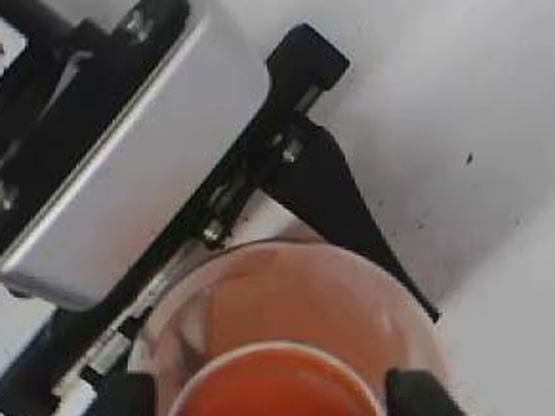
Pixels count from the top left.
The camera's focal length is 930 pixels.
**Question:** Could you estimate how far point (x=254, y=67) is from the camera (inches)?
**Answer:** Depth: 8 inches.

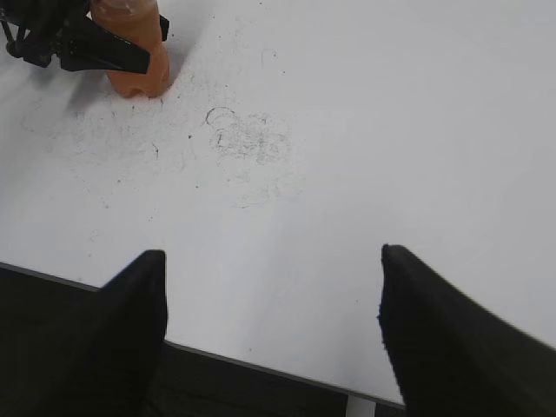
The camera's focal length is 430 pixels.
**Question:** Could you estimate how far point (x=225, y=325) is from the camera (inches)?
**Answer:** Depth: 13 inches.

